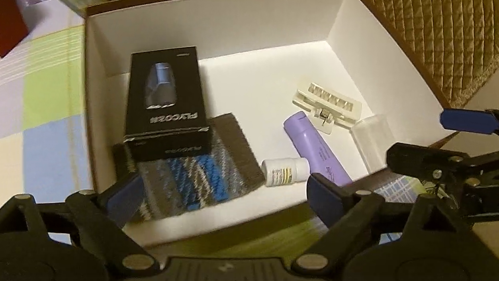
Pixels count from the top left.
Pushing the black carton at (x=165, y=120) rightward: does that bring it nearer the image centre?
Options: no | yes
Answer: yes
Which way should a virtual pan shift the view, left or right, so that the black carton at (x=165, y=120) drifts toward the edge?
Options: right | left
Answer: right
